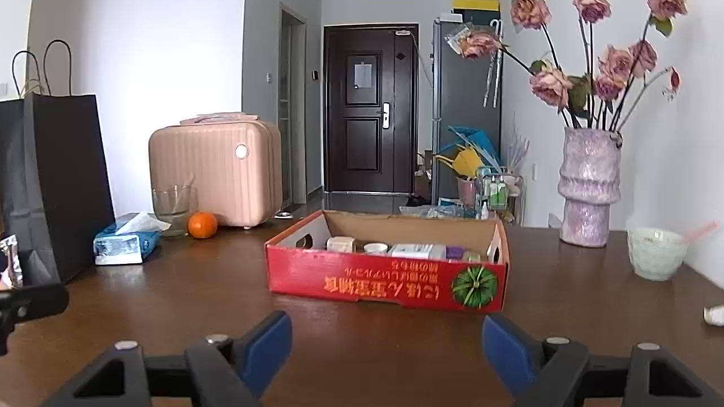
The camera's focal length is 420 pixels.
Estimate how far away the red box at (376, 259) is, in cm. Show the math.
Physical span ≈ 32.1 cm
Edge pixels: (266, 254), (507, 267)
Span in pixels = √((507 − 266)² + (267 − 254)²) = 241 px
Depth = focal length × physical span / span in pixels = 420 × 32.1 / 241 = 55.9 cm
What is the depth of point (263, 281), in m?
0.62
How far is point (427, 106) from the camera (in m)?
4.99
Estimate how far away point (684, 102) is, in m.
0.68
